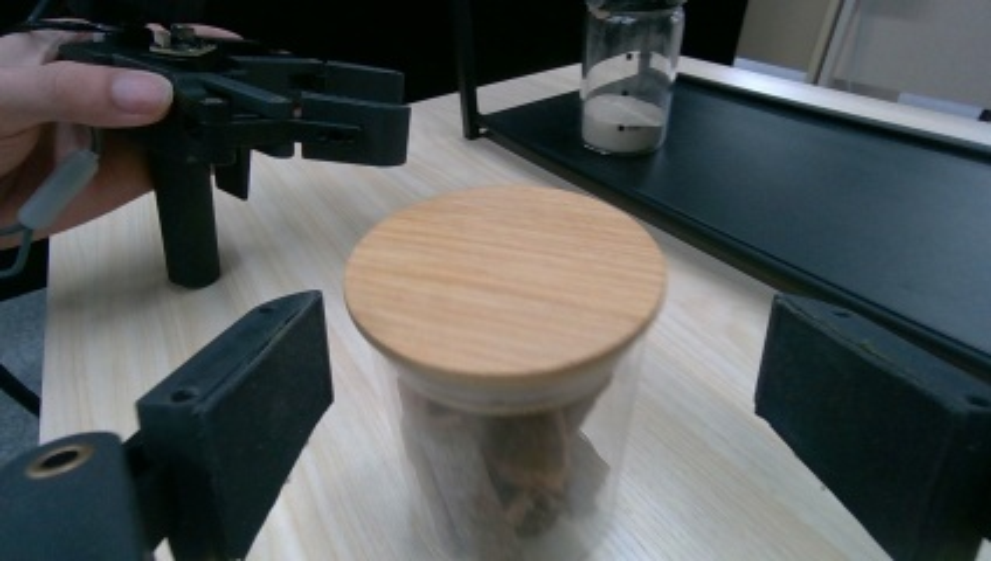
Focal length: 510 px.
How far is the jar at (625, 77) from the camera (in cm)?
30.8
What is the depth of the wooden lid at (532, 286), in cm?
9.6
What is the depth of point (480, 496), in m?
0.115
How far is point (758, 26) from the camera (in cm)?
163.1
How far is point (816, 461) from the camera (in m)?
0.083
